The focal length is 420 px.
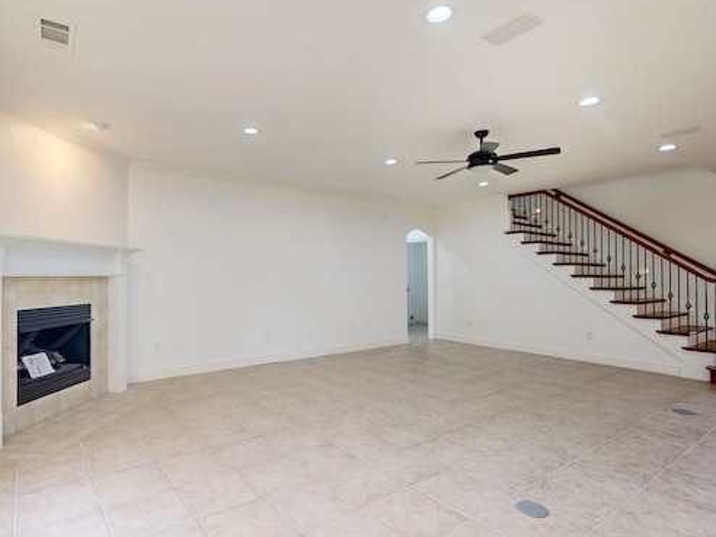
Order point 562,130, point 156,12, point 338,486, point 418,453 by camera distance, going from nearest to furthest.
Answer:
point 156,12 < point 338,486 < point 418,453 < point 562,130

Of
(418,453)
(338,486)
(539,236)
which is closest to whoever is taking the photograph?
(338,486)

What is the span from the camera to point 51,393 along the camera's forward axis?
12.6ft

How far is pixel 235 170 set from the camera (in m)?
5.66

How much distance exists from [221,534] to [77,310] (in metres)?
3.23

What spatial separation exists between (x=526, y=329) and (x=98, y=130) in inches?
281

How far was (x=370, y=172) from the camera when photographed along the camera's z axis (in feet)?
19.5

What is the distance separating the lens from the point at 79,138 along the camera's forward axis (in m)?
4.19

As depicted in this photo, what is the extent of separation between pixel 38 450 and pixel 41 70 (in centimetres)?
290

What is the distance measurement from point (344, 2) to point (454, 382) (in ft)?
14.8

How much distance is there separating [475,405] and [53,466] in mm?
3830

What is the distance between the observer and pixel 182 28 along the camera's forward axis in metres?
2.42

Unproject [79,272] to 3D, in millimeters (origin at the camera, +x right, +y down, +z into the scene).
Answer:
(-2940, 46, 4146)

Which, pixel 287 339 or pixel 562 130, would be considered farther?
pixel 287 339

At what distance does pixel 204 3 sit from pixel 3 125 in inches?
98.7

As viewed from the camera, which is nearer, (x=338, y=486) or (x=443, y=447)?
(x=338, y=486)

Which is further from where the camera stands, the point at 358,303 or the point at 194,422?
the point at 358,303

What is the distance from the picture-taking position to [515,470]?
306cm

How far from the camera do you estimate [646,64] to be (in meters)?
3.15

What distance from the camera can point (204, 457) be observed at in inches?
121

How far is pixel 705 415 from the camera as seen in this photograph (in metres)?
4.38

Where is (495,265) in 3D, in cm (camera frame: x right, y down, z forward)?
(256, -5, 810)

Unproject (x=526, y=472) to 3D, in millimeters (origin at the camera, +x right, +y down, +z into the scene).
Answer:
(1171, 1438, 3047)
